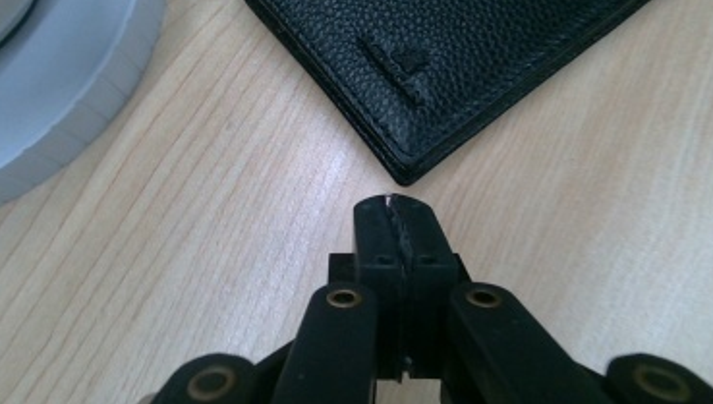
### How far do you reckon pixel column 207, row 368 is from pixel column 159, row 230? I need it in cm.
8.1 cm

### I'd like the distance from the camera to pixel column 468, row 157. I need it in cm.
13.5 cm

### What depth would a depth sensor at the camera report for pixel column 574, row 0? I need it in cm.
13.3 cm

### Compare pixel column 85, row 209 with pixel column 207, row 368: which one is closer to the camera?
pixel column 207, row 368

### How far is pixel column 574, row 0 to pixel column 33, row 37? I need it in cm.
17.1 cm

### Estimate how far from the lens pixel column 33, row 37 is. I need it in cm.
13.0 cm

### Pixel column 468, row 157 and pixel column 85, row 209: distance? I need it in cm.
12.3 cm

